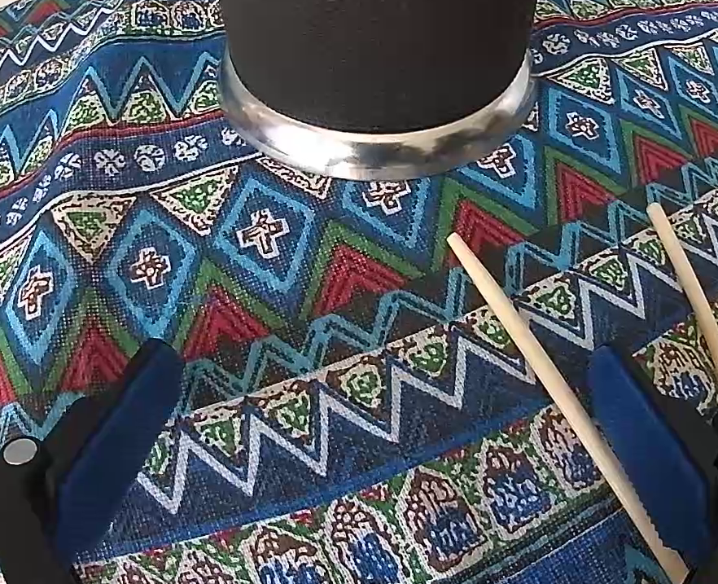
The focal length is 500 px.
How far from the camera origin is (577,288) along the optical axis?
12.8 centimetres

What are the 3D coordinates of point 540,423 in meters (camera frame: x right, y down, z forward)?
(0.043, 0.033, 0.113)

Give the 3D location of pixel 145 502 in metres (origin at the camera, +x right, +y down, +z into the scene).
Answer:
(-0.051, 0.052, 0.106)

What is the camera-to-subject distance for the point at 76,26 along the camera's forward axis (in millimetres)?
198

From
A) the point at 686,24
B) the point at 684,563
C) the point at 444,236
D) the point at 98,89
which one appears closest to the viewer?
the point at 684,563

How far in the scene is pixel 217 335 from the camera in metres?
0.126

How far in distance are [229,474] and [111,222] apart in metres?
0.083

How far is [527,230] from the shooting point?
137 millimetres

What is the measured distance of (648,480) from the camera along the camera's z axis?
81mm

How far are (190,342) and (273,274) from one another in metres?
0.029

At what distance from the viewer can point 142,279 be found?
134mm

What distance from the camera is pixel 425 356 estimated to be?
0.122 m

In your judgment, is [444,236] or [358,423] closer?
[358,423]

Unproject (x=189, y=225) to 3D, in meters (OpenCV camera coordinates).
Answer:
(-0.050, -0.019, 0.142)

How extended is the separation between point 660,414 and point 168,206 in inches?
5.55

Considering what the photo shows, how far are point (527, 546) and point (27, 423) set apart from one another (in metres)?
0.130

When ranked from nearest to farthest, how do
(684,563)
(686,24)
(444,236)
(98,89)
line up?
1. (684,563)
2. (444,236)
3. (98,89)
4. (686,24)

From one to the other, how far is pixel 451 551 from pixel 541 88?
155mm

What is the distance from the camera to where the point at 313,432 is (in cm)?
11.5

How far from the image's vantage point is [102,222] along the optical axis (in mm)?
139

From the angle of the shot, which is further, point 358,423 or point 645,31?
point 645,31

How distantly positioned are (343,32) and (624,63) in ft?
0.441
